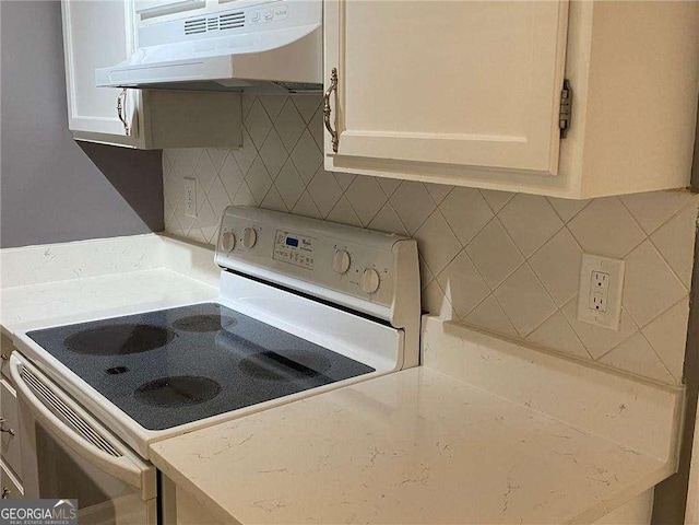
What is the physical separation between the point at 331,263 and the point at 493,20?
2.70 ft

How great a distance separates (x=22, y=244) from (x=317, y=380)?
1.26m

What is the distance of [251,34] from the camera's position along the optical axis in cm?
137

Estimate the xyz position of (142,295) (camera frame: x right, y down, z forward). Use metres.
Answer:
(-0.64, 0.10, 2.17)

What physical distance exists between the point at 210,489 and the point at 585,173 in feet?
2.24

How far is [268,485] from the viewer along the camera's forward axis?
1.04m

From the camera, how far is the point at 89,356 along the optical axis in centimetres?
162

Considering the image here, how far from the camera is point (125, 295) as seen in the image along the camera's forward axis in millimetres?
2172

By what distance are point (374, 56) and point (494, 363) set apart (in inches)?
25.4

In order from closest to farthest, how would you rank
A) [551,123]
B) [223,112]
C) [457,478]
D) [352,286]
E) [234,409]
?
[551,123], [457,478], [234,409], [352,286], [223,112]

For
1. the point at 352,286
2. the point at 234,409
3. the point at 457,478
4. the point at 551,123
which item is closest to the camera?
the point at 551,123

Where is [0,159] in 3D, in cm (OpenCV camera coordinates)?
(-106, -31, 214)

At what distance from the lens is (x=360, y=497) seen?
102cm

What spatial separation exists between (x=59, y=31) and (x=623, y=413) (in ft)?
6.38

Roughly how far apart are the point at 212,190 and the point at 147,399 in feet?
3.38

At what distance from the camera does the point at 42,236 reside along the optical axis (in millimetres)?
2256

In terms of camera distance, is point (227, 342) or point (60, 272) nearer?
point (227, 342)

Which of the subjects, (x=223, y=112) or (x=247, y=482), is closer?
(x=247, y=482)

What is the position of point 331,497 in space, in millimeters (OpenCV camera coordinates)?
(-26, 337, 1016)

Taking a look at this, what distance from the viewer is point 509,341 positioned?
4.51ft

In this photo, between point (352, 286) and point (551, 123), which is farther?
point (352, 286)

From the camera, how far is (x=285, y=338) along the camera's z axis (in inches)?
69.2

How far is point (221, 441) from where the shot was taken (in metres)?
1.19
